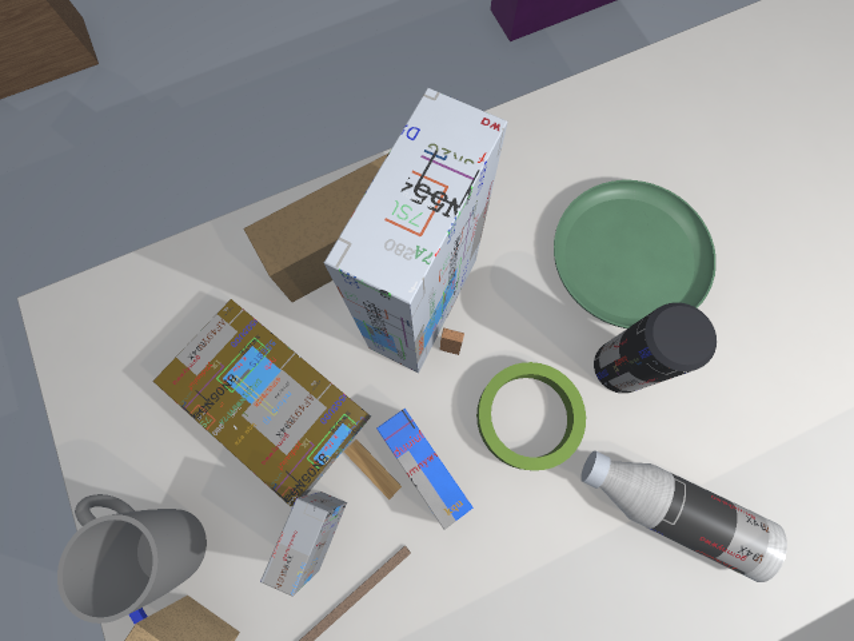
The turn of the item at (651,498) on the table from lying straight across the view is 26°.
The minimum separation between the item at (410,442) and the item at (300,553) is 6.1 cm.
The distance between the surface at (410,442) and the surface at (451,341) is 9.7 cm.
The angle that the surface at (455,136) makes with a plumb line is 90°.
